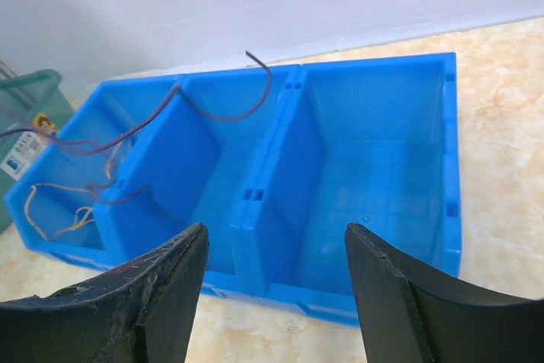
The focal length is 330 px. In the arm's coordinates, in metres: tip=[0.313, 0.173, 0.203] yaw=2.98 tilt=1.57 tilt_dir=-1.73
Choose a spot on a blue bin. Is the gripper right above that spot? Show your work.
Blue bin: at (338, 158)
Going straight down, the gripper lands at: (341, 341)
Offset right in the picture ≈ 0.021 m
Offset up in the picture ≈ 0.206 m
Picture right, in the arm's axes = (cos(yaw), sin(yaw)) = (cos(2.98), sin(2.98)) = (-0.987, 0.161)
Picture up, in the arm's axes = (-sin(yaw), cos(yaw)) = (-0.161, -0.987)
Move = offset right × picture right + offset up × picture up = 0.021 × (-0.987, 0.161) + 0.206 × (-0.161, -0.987) = (-0.054, -0.200) m
Target = tip + move = (0.313, 0.173) + (-0.054, -0.200) = (0.259, -0.027) m
Length of the move = √((-0.054)² + (-0.200)²) = 0.207 m
Lined up (within 0.02 m)? 0.207 ≥ 0.02, so no
